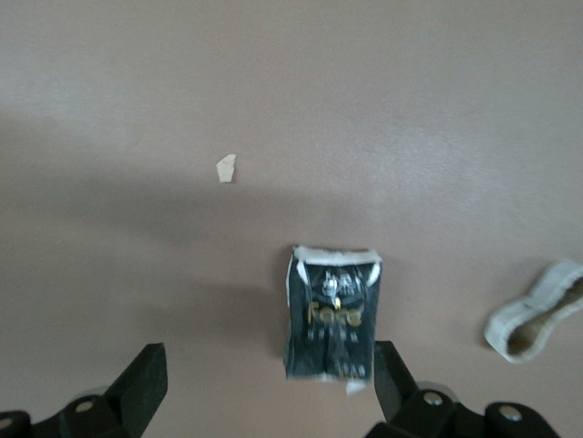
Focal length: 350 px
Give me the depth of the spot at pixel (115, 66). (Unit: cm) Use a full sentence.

The depth of the spot at pixel (115, 66) is 21.4 cm.

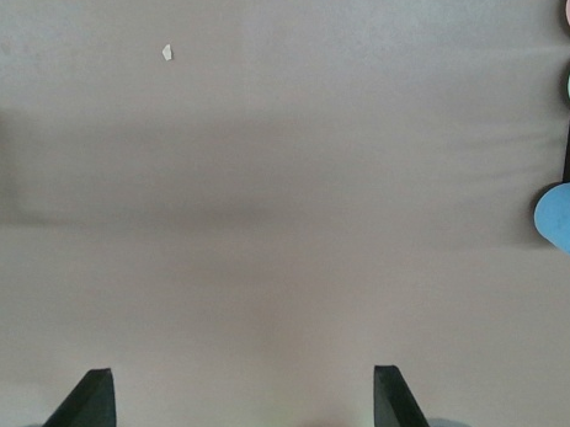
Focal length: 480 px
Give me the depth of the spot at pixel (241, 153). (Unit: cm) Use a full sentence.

The depth of the spot at pixel (241, 153) is 60.1 cm.

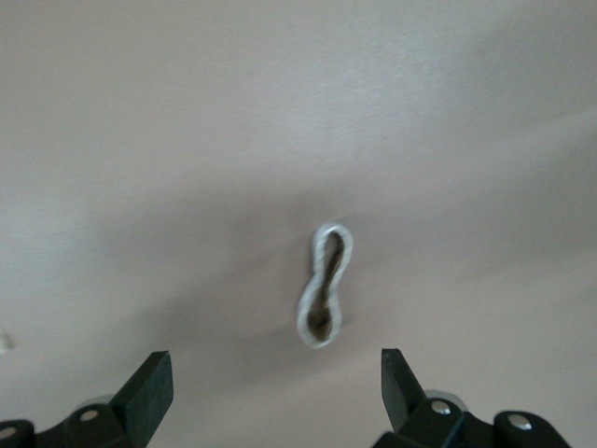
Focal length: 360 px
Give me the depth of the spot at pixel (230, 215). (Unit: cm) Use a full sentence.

The depth of the spot at pixel (230, 215) is 21.6 cm.

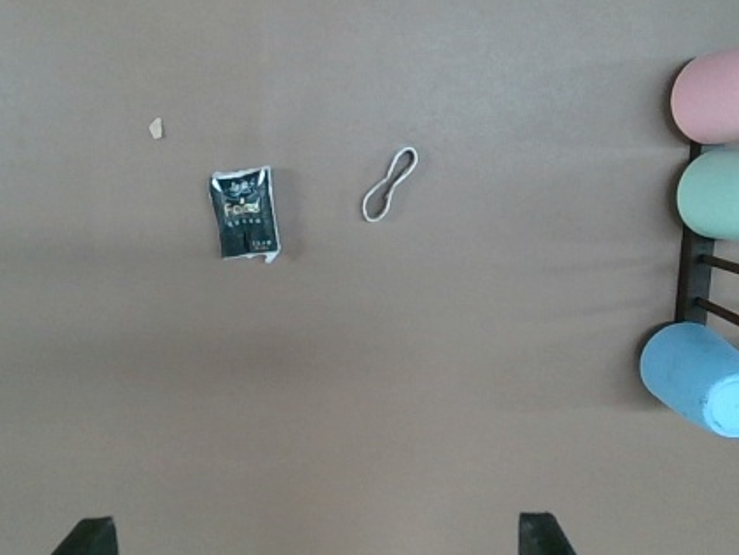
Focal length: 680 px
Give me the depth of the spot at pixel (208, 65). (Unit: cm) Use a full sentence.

The depth of the spot at pixel (208, 65) is 59.2 cm.

